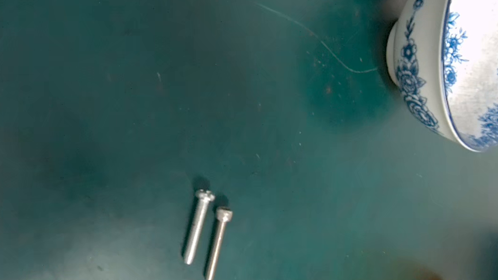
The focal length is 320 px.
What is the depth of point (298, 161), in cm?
18.1
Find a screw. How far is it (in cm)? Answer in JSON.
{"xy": [202, 195], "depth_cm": 14.8}
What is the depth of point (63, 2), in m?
0.116
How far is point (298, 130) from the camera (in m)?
0.179
